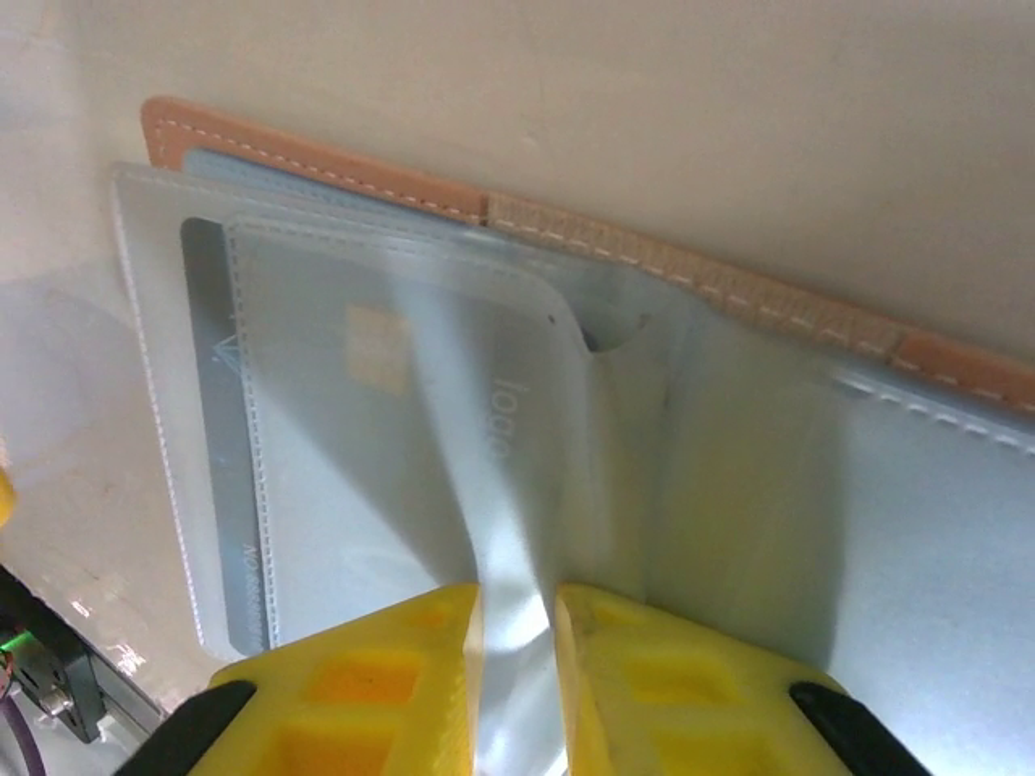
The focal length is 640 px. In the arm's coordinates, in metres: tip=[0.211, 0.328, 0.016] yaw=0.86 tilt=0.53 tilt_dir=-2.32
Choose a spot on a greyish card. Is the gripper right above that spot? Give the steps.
Greyish card: at (348, 445)
Where the gripper would land: (523, 615)
Error right in the image ≈ -0.025 m
Error up in the image ≈ 0.025 m
Image right, in the arm's axes = (cos(yaw), sin(yaw)) = (cos(0.86), sin(0.86)) = (0.652, 0.758)
Image up, in the arm's axes = (-sin(yaw), cos(yaw)) = (-0.758, 0.652)
Move = error right × image right + error up × image up = -0.025 × (0.652, 0.758) + 0.025 × (-0.758, 0.652) = (-0.035, -0.003) m
Target = tip + move = (0.211, 0.328) + (-0.035, -0.003) = (0.176, 0.325) m
Distance to move = √((-0.035)² + (-0.003)²) = 0.035 m
Lined up (within 0.02 m)? 0.035 ≥ 0.02, so no
